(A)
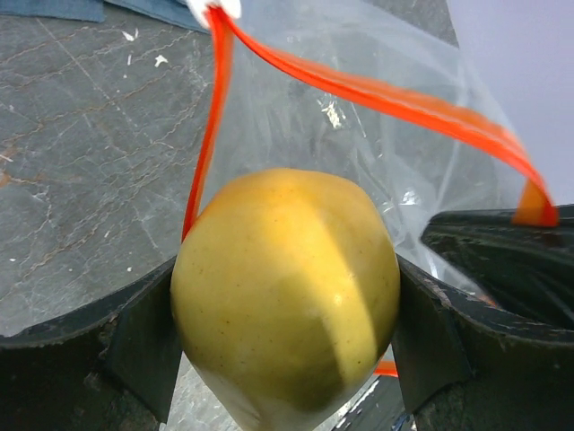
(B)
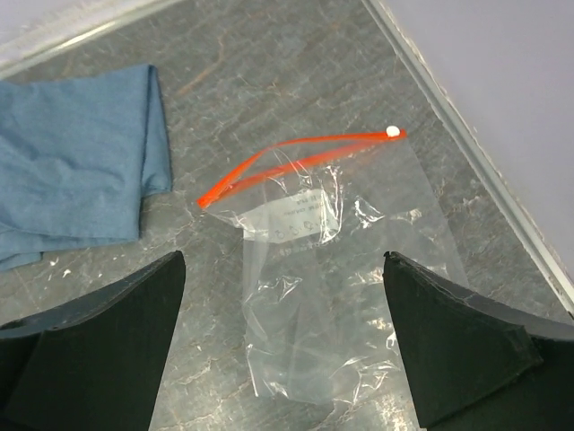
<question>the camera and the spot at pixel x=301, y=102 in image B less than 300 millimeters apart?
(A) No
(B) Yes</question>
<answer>A</answer>
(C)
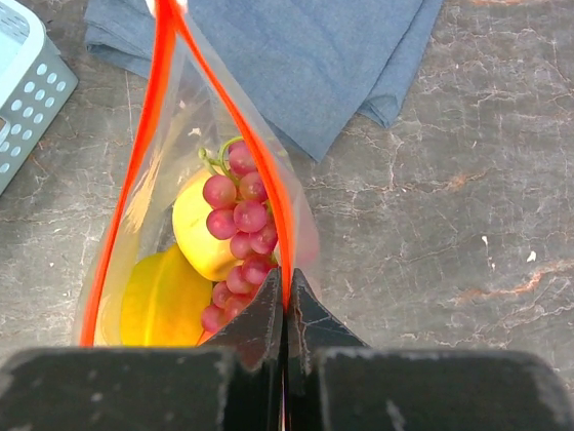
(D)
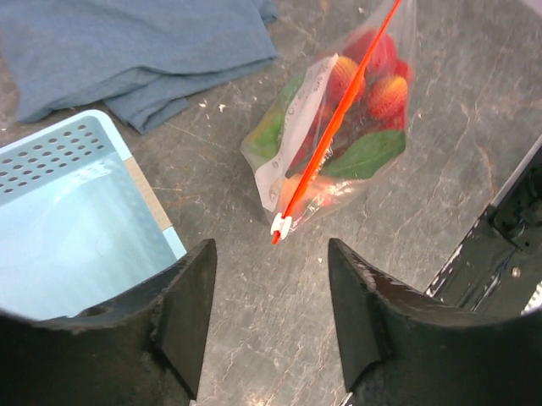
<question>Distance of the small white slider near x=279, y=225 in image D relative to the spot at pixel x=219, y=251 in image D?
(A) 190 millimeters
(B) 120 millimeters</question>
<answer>A</answer>
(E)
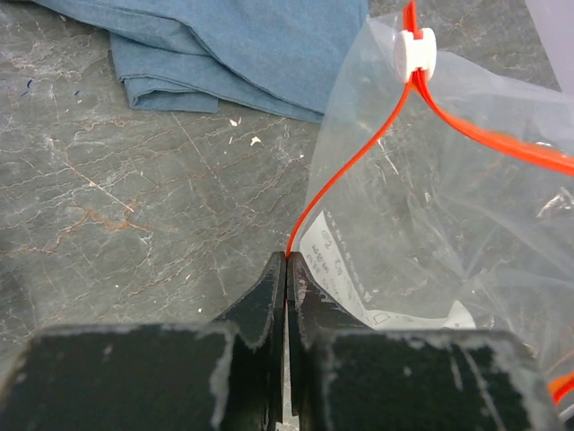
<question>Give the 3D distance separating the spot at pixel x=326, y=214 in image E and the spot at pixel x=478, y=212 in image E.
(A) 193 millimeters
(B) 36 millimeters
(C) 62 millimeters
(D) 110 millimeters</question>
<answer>A</answer>
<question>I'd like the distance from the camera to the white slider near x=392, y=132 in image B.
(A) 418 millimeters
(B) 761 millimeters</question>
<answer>A</answer>
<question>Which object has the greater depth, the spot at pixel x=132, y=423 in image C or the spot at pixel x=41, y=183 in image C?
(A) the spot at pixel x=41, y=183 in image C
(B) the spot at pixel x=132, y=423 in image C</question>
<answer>A</answer>
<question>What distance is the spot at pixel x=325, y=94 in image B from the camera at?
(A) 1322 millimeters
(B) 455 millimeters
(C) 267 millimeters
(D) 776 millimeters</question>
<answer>B</answer>
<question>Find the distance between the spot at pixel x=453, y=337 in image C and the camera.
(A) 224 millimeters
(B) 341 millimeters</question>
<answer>B</answer>
